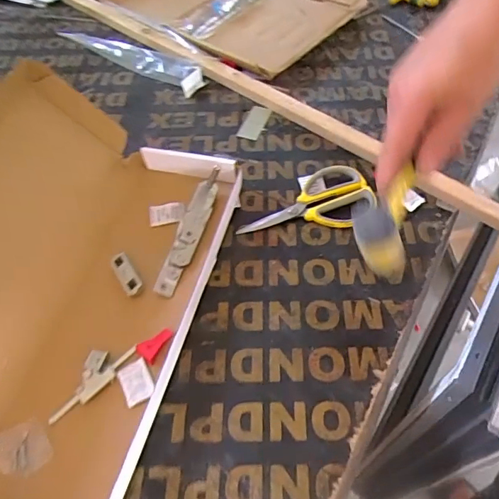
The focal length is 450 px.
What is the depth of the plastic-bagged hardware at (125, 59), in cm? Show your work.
Edges: (59, 31), (193, 95)
True size ≈ 23.7 cm
Apparent size = √((193 - 59)² + (95 - 31)²) = 148 px
Distance from the camera = focal length · true size / apparent size = 450 · 23.7 / 148 = 72.1 cm
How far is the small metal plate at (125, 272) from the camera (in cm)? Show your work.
Edges: (115, 255), (137, 294)
True size ≈ 4.7 cm
Apparent size = √((137 - 115)² + (294 - 255)²) = 45 px
Distance from the camera = focal length · true size / apparent size = 450 · 4.7 / 45 = 47.0 cm
